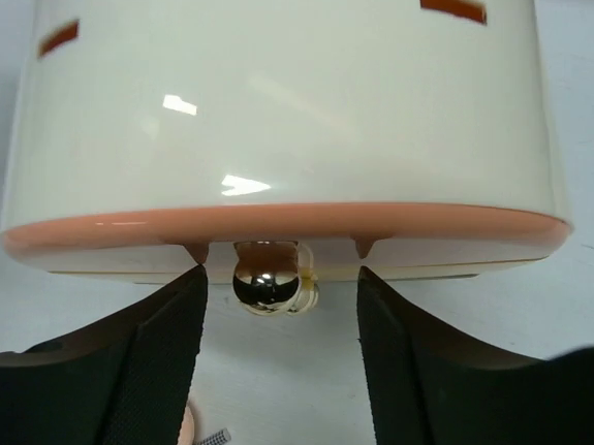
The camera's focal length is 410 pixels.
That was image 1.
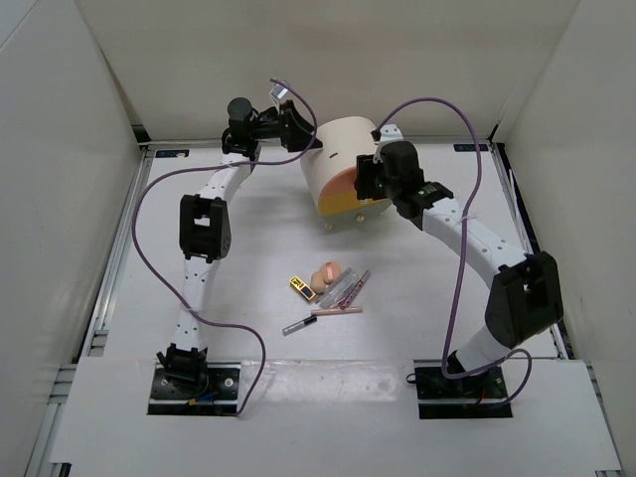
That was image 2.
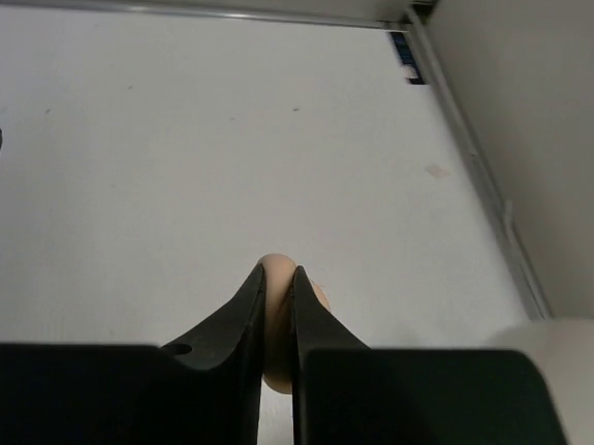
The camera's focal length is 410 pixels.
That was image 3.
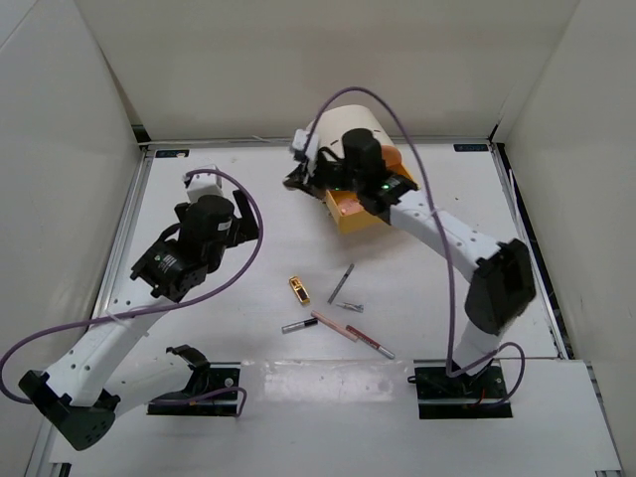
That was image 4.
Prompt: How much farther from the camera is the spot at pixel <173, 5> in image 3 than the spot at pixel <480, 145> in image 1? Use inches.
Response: 18.1

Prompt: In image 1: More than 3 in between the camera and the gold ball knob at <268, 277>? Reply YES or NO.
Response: YES

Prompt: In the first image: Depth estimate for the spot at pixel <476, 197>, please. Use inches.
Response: 4.1

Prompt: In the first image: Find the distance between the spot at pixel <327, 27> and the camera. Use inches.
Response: 3.9

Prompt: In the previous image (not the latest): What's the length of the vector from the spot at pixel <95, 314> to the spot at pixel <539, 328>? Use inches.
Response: 14.7

